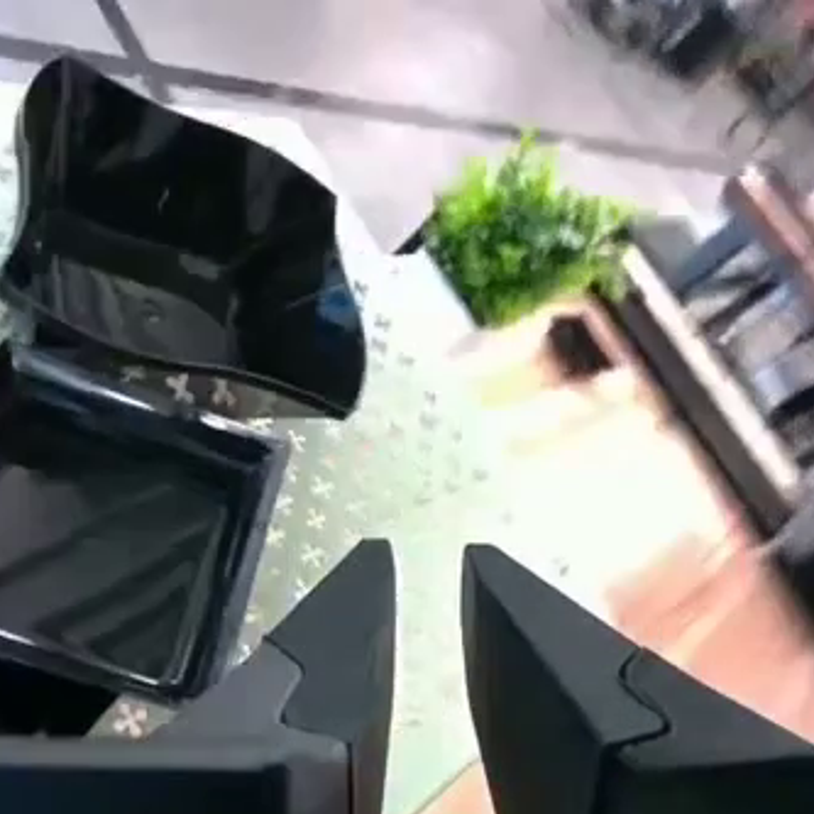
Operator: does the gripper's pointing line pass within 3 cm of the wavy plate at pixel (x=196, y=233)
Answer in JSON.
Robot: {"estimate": false}
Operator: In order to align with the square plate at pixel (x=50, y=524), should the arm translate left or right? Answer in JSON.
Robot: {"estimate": "left"}
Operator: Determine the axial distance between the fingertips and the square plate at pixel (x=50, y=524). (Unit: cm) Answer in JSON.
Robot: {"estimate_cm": 4.4}
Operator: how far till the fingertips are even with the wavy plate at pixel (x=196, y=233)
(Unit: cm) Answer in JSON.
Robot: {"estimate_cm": 14.0}
